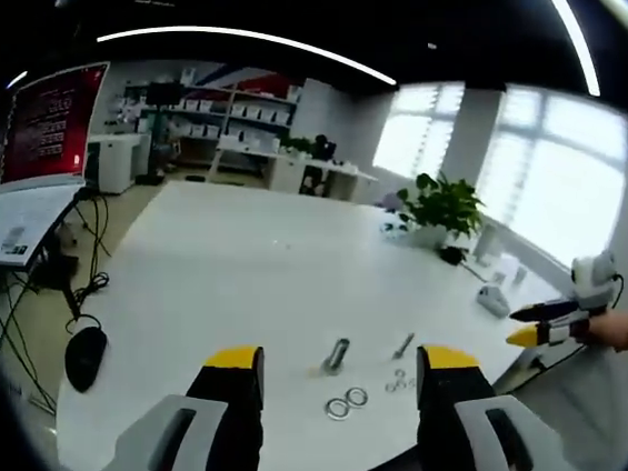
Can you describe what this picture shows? A wide-angle view from a gripper with yellow-tipped black fingers shows bolts and metal rings on a large white table, with a computer mouse on the left, a leafy potted plant on the right, and shelves and bright windows in the background.
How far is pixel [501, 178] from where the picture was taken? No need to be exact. 7 ft, roughly.
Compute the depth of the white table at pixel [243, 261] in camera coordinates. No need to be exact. Its depth is about 2 ft.
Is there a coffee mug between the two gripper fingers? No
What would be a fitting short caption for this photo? Gripper over metal hardware on a table
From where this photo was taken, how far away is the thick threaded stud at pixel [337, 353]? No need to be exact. 1 ft or so.
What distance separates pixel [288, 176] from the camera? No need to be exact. The camera is 10 ft from pixel [288, 176].
